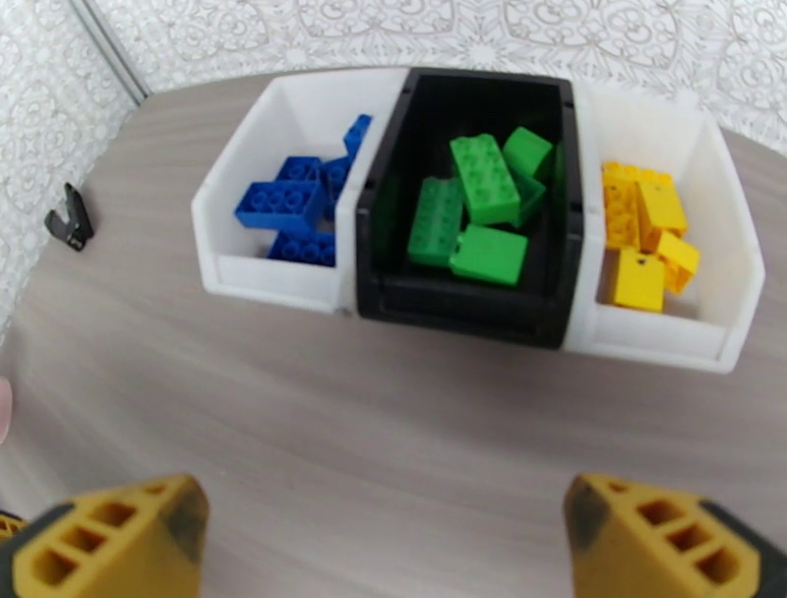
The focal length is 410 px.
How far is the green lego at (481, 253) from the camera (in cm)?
24.5
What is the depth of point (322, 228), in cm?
31.0
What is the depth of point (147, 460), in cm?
25.7
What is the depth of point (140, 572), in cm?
5.4
